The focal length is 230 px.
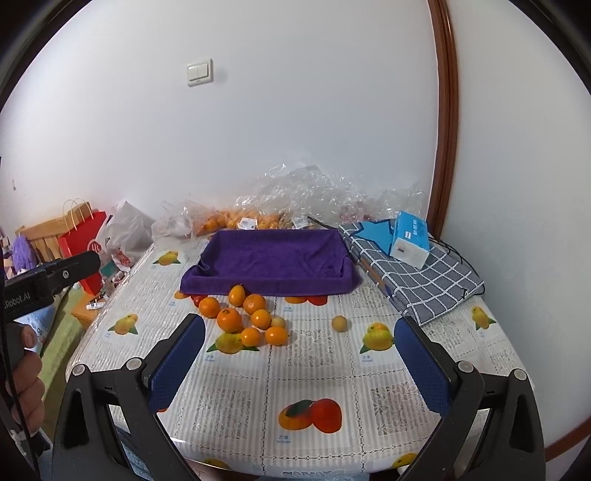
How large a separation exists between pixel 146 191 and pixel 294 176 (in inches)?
22.30

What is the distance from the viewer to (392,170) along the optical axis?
68.3 cm

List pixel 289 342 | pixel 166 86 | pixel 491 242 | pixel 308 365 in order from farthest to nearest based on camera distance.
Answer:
1. pixel 166 86
2. pixel 491 242
3. pixel 289 342
4. pixel 308 365

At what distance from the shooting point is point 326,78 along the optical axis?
1.761 feet

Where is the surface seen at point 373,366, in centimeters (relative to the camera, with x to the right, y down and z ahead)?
(11.2, 17.4, 30.4)

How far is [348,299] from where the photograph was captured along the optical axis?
435 millimetres

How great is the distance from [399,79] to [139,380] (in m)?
0.842

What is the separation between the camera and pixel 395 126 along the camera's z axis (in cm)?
60.7

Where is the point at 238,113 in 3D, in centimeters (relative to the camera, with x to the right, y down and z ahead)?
(-18.9, -42.7, 59.1)

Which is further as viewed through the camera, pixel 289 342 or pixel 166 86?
pixel 166 86

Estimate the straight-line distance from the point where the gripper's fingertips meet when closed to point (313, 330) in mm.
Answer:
263

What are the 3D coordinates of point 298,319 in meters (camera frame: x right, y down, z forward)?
(-0.003, 0.120, 0.395)

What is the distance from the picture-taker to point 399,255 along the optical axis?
1.618 ft

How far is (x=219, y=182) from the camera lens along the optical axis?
27.73 inches

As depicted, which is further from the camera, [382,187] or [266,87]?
[382,187]

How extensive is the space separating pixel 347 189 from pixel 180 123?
1.963 ft

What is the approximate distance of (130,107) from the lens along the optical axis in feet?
1.727

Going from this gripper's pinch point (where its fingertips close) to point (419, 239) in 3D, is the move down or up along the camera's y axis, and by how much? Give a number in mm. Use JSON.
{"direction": "up", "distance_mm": 66}

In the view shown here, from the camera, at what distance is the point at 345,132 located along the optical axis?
62.7cm

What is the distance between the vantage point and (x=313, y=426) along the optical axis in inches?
9.07

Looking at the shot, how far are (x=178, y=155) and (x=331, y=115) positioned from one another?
0.518 m

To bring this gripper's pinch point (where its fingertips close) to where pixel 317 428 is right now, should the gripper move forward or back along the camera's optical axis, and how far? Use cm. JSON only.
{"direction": "forward", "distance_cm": 9.9}

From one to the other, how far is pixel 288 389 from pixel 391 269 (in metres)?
0.307

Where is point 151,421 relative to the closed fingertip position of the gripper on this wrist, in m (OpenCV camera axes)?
(-0.043, 0.011, -0.089)

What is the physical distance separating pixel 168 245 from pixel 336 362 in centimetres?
57.4

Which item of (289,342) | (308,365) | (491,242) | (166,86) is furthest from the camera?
(166,86)
